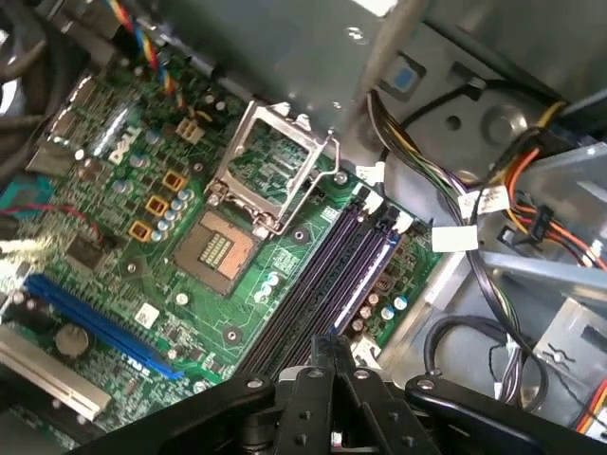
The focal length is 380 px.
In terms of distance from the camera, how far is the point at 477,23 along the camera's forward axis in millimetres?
212

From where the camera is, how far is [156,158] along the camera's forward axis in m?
0.230

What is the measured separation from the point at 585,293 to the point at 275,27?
171 millimetres

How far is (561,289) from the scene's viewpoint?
0.181 m

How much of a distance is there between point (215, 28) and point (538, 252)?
224 mm

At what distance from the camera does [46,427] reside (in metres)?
0.236

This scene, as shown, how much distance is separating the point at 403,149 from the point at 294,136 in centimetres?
6.7

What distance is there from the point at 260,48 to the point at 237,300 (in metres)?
0.143

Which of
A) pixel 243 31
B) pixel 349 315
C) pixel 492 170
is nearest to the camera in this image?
pixel 243 31

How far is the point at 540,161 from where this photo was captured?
189 millimetres

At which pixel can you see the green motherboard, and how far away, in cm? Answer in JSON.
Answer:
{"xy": [124, 190], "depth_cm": 22.5}

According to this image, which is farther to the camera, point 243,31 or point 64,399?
point 64,399

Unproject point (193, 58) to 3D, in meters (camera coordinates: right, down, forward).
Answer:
(-0.071, -0.110, 0.237)

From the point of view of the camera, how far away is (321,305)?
226 millimetres

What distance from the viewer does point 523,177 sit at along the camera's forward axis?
8.09 inches

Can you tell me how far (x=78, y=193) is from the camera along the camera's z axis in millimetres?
232

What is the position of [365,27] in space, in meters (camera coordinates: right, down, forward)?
(0.016, -0.053, 0.096)

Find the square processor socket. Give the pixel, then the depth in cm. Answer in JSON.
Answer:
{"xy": [219, 250], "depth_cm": 23.1}

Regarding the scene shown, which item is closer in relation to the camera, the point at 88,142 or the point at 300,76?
the point at 300,76
